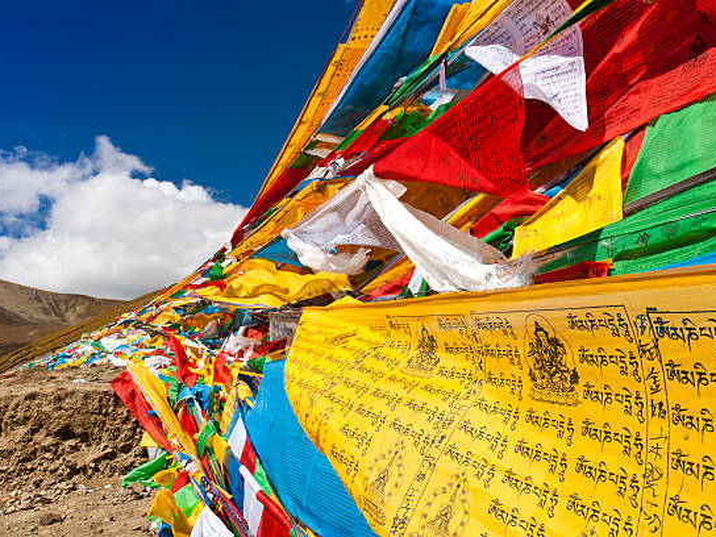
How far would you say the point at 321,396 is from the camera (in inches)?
60.9

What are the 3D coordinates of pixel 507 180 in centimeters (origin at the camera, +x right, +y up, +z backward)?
(57, 33, -163)

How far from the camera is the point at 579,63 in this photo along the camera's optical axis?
1.45 metres

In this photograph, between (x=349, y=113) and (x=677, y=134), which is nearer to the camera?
(x=677, y=134)

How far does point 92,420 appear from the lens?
14.8 ft

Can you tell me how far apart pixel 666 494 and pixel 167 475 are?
3.18m

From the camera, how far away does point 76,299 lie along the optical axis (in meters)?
60.4

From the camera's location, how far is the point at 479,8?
8.09 feet

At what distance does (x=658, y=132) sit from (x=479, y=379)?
1188 mm

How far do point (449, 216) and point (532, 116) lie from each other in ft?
2.46

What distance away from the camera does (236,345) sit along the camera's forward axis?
4.26 m

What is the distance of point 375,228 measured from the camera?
2.58 meters

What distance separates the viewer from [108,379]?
5.31 m

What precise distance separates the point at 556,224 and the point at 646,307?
38.8 inches

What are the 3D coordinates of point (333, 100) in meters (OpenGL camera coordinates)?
(-0.21, 1.48, -3.80)

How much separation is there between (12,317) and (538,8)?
62.2 metres

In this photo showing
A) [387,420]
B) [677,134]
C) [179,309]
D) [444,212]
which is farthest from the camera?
[179,309]

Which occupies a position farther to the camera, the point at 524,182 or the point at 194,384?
the point at 194,384

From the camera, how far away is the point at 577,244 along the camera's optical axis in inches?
54.0

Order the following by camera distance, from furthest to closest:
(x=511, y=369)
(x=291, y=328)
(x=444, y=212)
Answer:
(x=291, y=328), (x=444, y=212), (x=511, y=369)

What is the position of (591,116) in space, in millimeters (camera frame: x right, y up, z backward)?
(949, 617, -1731)

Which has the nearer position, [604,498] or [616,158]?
[604,498]

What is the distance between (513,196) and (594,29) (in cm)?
66
